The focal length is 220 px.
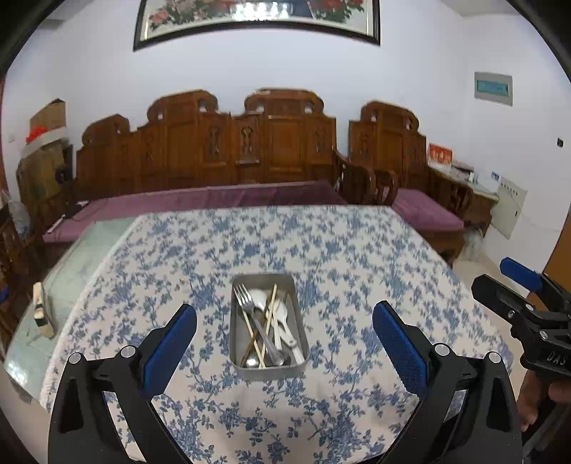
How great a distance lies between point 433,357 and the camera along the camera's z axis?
0.062 m

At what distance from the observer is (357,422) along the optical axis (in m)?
0.238

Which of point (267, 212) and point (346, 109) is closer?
point (267, 212)

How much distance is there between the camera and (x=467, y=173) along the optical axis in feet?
4.447

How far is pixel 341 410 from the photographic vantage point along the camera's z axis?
10.22 inches

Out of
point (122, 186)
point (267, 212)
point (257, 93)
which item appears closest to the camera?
point (267, 212)

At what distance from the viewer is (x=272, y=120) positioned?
127.9cm

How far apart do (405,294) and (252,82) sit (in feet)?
4.795

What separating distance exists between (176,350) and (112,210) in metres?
1.500

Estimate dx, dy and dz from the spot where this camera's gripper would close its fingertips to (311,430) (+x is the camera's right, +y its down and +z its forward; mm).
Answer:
(39, 240, 103)

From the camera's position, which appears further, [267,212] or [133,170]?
[133,170]

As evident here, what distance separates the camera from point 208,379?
0.296 m

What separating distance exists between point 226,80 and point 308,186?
0.931 meters

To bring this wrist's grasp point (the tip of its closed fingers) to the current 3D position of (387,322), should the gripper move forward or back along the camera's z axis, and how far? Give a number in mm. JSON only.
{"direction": "back", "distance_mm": 36}

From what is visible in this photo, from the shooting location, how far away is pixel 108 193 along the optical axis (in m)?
1.272

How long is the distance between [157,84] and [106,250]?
126.5 centimetres

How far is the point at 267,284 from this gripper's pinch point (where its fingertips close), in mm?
339

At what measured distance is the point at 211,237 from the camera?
65.1cm

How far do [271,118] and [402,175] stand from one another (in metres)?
1.057

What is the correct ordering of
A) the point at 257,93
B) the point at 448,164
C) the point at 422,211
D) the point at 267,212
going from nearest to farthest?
the point at 267,212 → the point at 422,211 → the point at 257,93 → the point at 448,164

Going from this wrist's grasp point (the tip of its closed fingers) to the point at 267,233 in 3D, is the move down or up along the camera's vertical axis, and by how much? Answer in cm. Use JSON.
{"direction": "up", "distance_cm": 6.5}

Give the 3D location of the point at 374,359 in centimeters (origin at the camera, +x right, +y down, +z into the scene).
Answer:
(16.1, 21.1, 33.3)

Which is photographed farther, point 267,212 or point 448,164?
point 448,164

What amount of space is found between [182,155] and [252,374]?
141.9 cm

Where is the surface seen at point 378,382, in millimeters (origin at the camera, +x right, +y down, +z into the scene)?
(158, 238, 294)

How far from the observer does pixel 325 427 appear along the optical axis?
0.236m

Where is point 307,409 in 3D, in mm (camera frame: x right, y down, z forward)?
(34, 254, 264)
